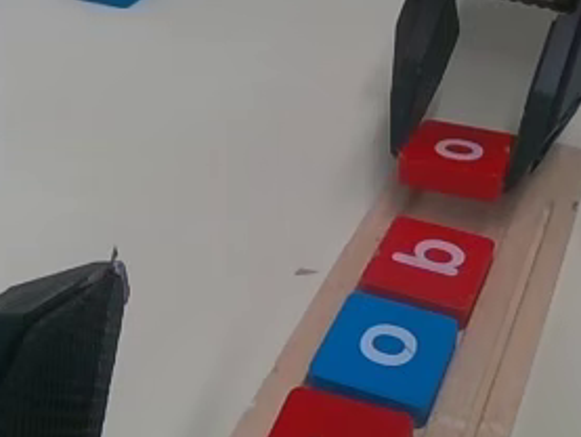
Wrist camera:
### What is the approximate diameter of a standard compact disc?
A standard compact disc is approximately 12 centimetres in diameter.

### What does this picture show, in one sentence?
The picture shows a dark gripper holding a red letter tile at a wooden holder that contains other red and blue tiles.

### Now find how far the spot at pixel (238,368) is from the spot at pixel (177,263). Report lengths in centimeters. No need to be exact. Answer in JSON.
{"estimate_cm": 5}

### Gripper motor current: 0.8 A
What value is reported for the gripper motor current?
0.8 A

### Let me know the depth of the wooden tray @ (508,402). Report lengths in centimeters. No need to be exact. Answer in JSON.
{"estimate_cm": 19}

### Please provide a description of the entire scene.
Red and blue tiles bearing white letters are arranged along a light wooden holder on a pale surface. Dark gripper fingers at the upper right hold a red tile marked with a round letter above the holder. Another dark, pointed object is visible at the lower left, and part of a blue object appears at the top edge.

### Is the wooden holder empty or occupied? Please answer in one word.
Occupied

